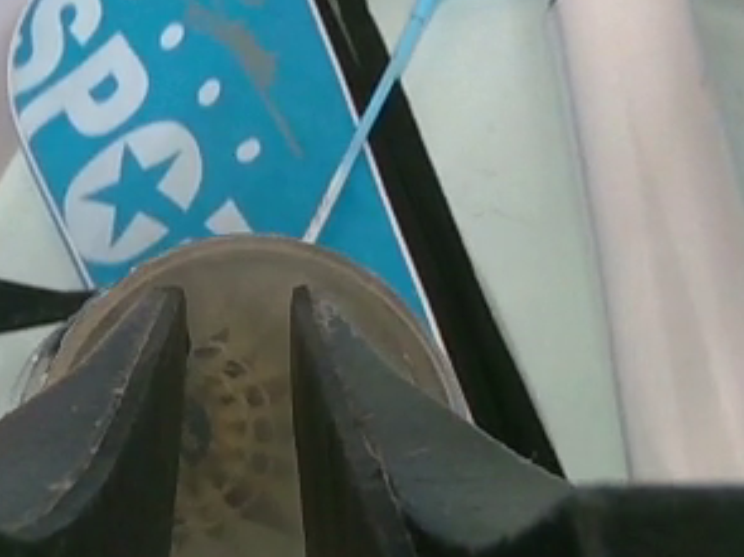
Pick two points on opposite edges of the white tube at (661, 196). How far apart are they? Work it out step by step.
Physical span ≈ 5.7 cm
Opposite edges: (592, 208), (734, 184)
Apparent span = √((734 − 592)² + (208 − 184)²) = 144 px
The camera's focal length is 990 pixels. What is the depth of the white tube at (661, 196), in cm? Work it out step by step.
Distance from the camera = focal length × physical span / apparent span = 990 × 5.7 / 144 = 39.2 cm
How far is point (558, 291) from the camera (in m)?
0.468
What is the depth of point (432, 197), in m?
0.524
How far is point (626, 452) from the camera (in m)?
0.390
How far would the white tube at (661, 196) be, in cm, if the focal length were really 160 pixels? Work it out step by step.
Distance from the camera = focal length × physical span / apparent span = 160 × 5.7 / 144 = 6.3 cm
